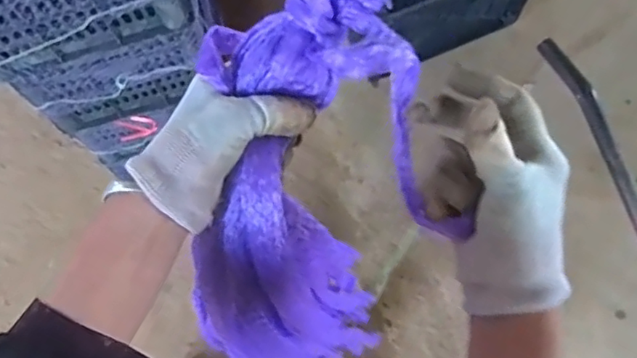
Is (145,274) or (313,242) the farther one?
(313,242)

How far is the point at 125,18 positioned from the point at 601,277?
3.915 feet

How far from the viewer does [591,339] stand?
136.4 cm

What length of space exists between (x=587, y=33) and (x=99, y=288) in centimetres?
149.6

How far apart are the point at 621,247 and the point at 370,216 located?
23.06 inches

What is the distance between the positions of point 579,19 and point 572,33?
5.2 centimetres

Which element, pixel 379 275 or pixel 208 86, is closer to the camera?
pixel 208 86

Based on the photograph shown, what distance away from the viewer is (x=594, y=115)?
1021 millimetres

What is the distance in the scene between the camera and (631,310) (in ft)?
4.262

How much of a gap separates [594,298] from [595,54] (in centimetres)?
62.3

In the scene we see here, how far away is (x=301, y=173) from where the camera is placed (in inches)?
58.94

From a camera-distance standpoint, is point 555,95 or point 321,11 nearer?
point 321,11

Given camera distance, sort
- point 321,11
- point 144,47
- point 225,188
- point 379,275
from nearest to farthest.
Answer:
point 321,11 < point 225,188 < point 144,47 < point 379,275

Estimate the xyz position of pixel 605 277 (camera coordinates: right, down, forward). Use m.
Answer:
(0.670, 0.229, 1.374)

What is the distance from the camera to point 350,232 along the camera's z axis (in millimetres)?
1453

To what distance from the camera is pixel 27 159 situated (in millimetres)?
1507

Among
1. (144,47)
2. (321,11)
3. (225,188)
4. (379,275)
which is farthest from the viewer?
(379,275)

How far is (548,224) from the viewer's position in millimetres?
322

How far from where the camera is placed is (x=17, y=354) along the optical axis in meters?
0.327

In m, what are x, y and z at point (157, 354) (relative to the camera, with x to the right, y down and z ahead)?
(-0.378, 0.410, 1.396)

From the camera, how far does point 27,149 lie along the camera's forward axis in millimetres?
1510

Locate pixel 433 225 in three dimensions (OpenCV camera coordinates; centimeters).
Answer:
(7.2, 2.9, 36.5)

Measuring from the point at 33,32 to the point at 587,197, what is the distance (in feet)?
4.257
